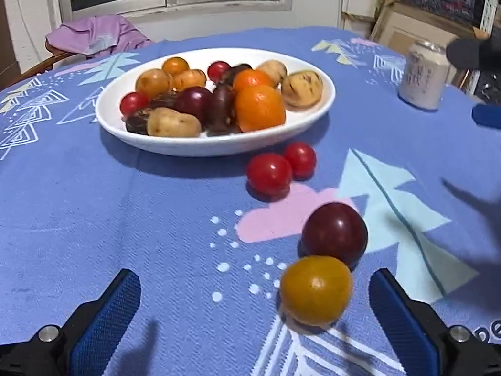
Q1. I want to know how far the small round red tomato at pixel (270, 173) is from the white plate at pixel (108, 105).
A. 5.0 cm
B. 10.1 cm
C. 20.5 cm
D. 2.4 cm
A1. C

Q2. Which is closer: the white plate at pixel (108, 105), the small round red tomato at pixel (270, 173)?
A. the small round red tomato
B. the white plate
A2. A

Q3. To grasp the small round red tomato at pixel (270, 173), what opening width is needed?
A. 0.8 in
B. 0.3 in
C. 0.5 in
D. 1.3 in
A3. D

